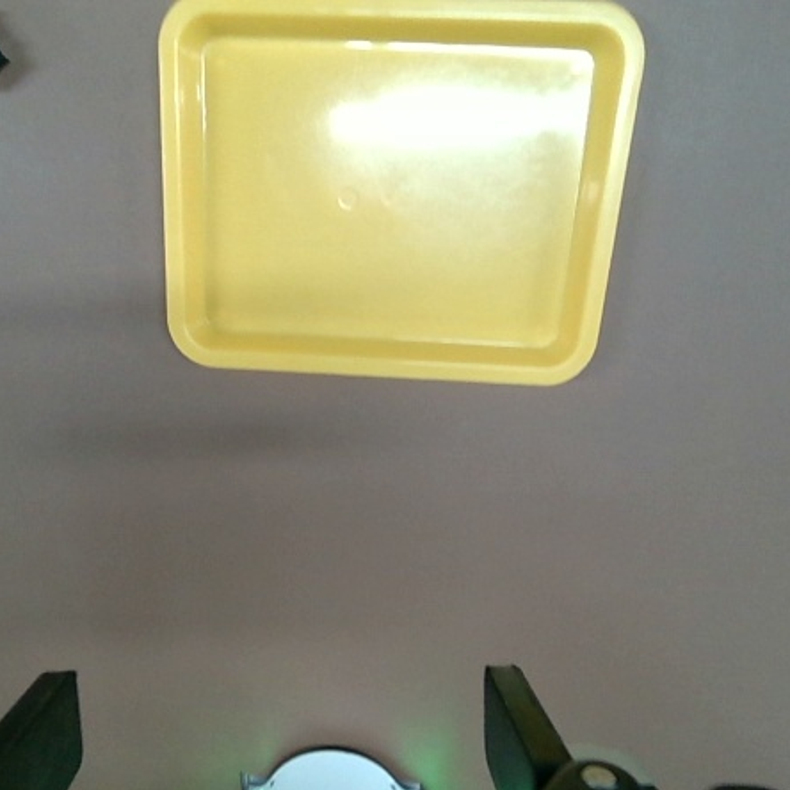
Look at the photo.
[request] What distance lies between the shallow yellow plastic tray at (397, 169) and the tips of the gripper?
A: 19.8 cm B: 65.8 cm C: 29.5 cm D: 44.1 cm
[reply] D: 44.1 cm
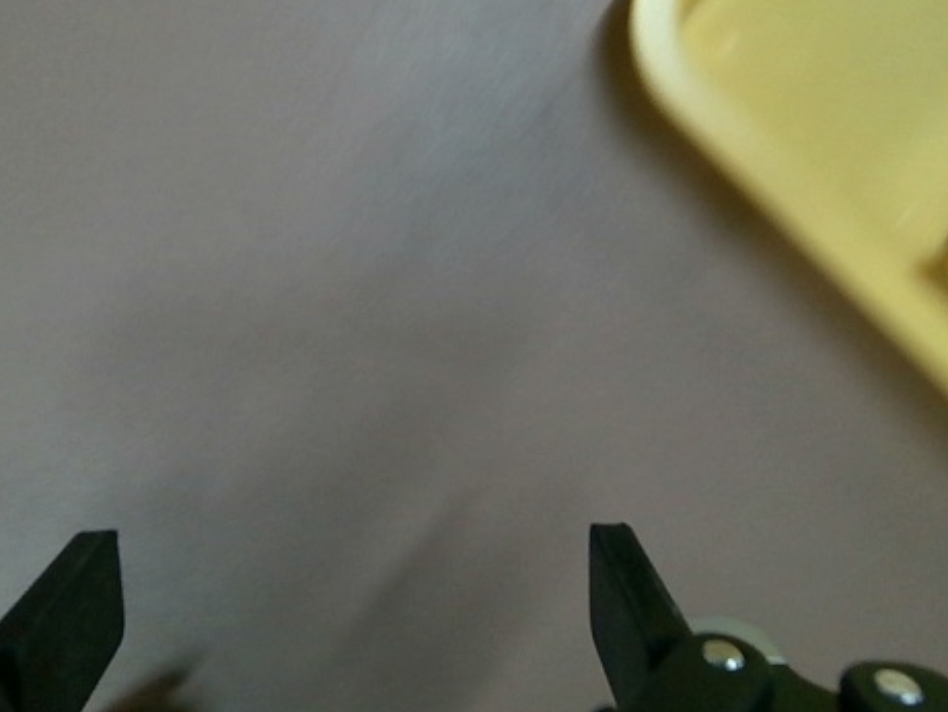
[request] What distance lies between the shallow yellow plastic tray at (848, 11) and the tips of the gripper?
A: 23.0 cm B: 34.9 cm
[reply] A: 23.0 cm
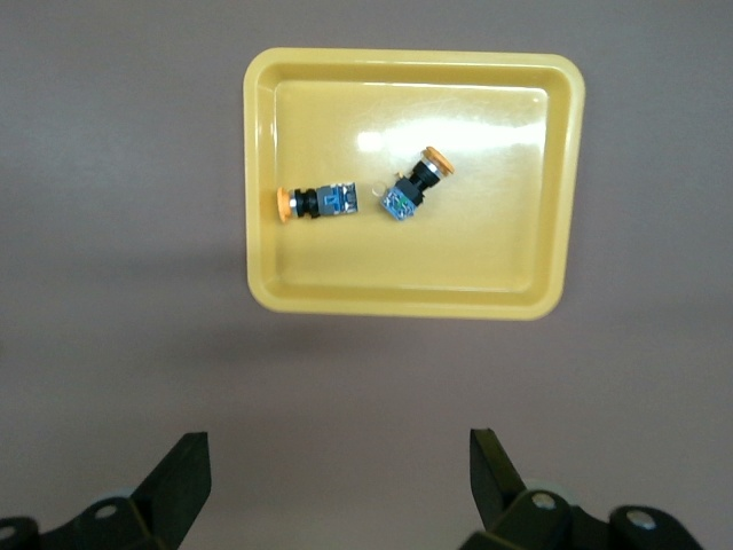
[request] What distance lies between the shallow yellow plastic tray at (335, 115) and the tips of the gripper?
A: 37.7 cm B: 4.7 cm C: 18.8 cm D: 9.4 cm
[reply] A: 37.7 cm
